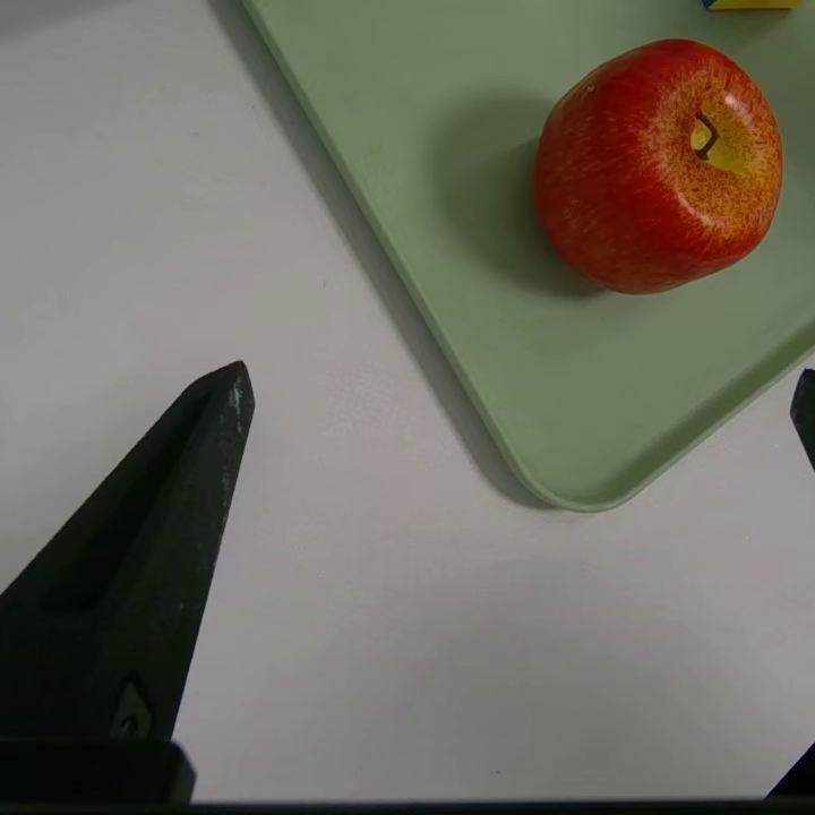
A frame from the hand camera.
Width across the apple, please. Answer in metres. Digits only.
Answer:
0.081
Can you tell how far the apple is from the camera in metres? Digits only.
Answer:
0.212
